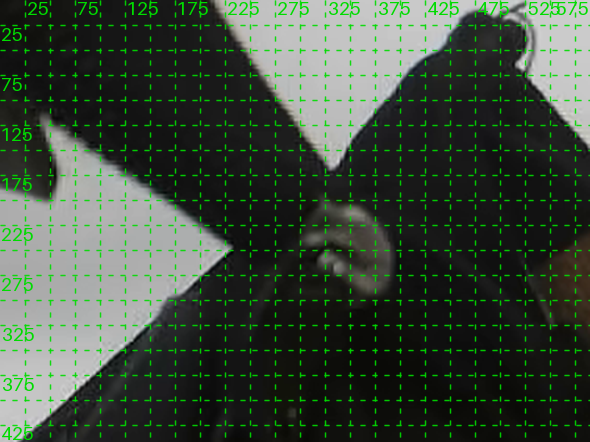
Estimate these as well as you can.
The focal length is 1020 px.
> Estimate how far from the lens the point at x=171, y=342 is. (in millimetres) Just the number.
105
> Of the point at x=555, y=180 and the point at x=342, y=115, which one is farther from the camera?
point at x=342, y=115
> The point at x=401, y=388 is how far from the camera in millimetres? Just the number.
98
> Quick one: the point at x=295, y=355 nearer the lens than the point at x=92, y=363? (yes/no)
Yes.
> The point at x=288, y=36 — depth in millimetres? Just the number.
338
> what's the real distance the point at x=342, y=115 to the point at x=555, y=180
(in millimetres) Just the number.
204
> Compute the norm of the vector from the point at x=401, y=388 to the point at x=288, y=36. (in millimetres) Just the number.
253
